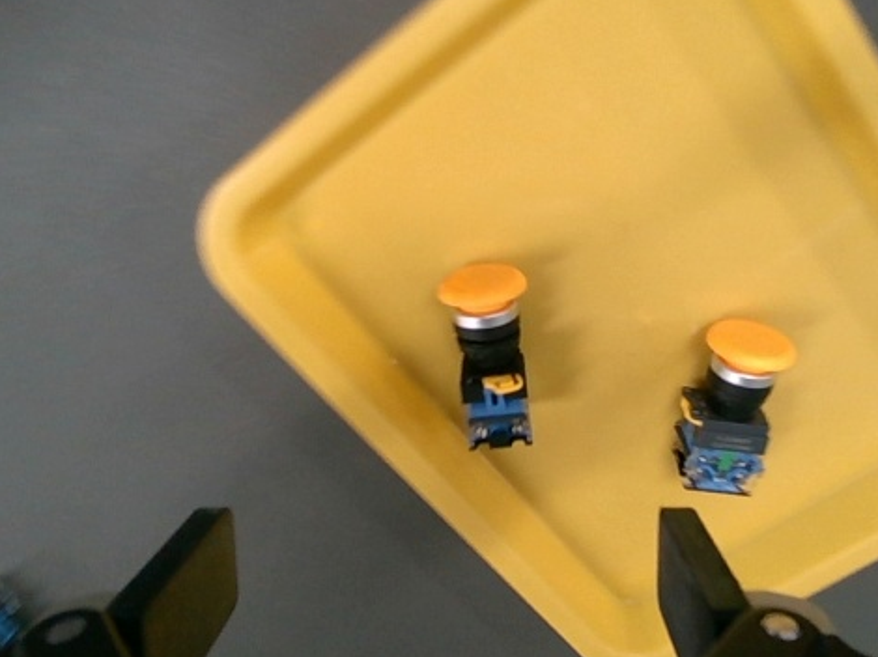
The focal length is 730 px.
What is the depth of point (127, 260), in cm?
34.3
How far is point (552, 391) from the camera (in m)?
0.359
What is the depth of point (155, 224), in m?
0.335
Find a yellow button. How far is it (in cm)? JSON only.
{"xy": [750, 346], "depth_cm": 31.6}
